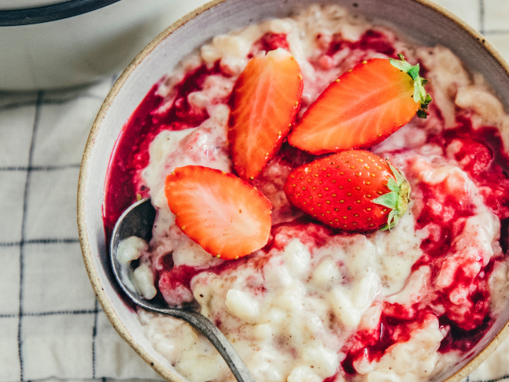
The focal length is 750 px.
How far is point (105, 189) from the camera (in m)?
0.24
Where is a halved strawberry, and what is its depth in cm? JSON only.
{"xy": [363, 106], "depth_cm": 24.1}
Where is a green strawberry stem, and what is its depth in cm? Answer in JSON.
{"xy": [395, 198], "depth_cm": 22.9}
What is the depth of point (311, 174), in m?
0.23
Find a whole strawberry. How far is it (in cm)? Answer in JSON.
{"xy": [350, 191], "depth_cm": 23.0}
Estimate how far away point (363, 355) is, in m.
0.23
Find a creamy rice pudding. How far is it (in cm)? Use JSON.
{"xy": [321, 270], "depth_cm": 23.1}
